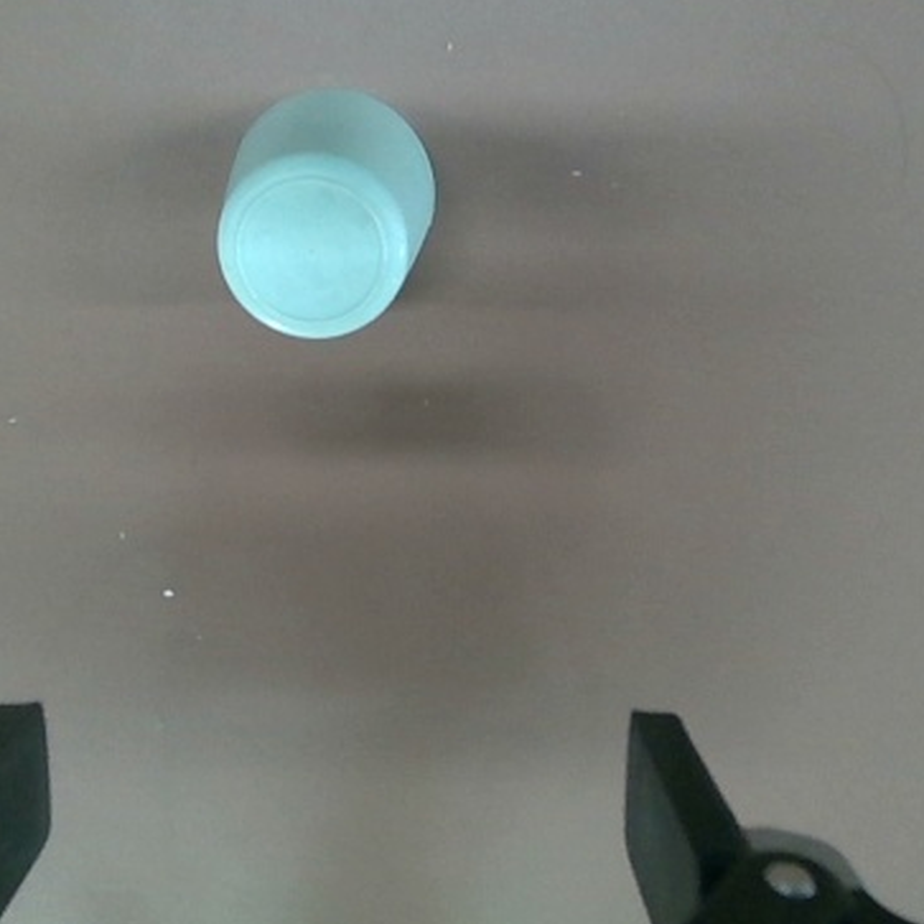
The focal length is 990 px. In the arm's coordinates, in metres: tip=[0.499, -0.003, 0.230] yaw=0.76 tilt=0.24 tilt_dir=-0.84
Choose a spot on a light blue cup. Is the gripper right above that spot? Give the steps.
Light blue cup: at (329, 204)
Where the gripper would land: (378, 320)
Offset right in the picture ≈ -0.011 m
Offset up in the picture ≈ 0.061 m
Picture right, in the arm's axes = (cos(yaw), sin(yaw)) = (cos(0.76), sin(0.76)) = (0.725, 0.689)
Picture up, in the arm's axes = (-sin(yaw), cos(yaw)) = (-0.689, 0.725)
Move = offset right × picture right + offset up × picture up = -0.011 × (0.725, 0.689) + 0.061 × (-0.689, 0.725) = (-0.050, 0.037) m
New position = tip + move = (0.499, -0.003) + (-0.050, 0.037) = (0.449, 0.034) m
Distance to move = √((-0.050)² + 0.037²) = 0.062 m
Lined up (within 0.02 m)? 0.062 ≥ 0.02, so no
